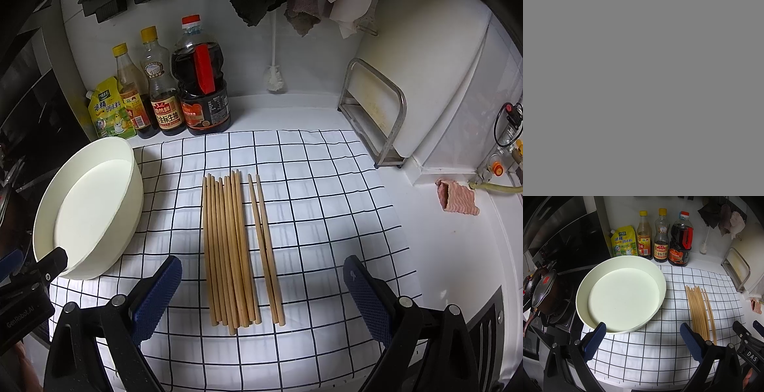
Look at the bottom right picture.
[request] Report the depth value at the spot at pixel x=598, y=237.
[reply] 310 mm
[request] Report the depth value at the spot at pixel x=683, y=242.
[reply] 297 mm
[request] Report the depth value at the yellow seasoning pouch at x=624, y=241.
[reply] 391 mm
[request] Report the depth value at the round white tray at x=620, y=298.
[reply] 297 mm
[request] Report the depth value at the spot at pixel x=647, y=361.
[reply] 211 mm
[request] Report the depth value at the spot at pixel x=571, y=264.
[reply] 438 mm
